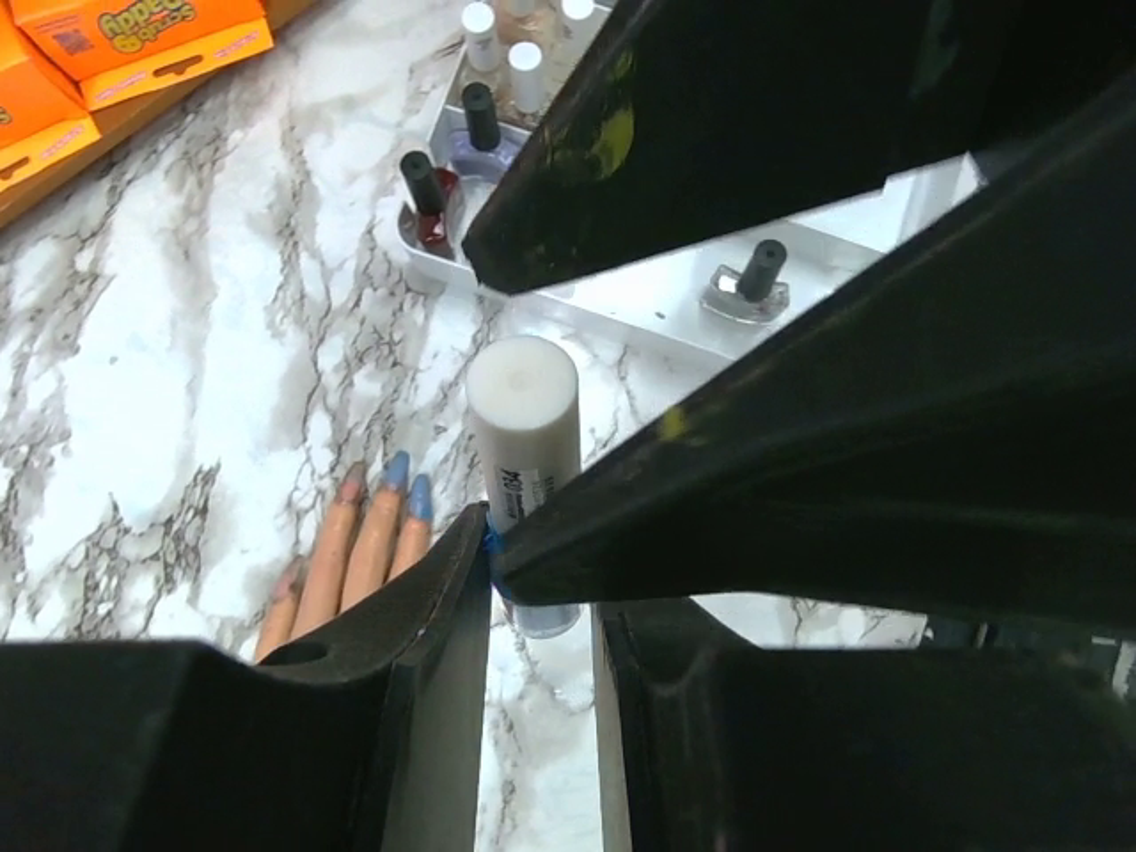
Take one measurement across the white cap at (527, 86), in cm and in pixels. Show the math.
True size ≈ 3.2 cm
Edges: (523, 41), (530, 112)
Size in the image = √((530 - 523)² + (112 - 41)²) = 71 px
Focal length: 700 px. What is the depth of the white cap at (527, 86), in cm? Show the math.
Distance = focal length × true size / size in the image = 700 × 3.2 / 71 = 31.5 cm
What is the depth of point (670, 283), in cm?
37.8
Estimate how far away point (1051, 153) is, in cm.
4.2
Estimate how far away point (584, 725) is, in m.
0.35
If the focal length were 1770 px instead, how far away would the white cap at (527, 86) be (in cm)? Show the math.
Distance = focal length × true size / size in the image = 1770 × 3.2 / 71 = 79.8 cm
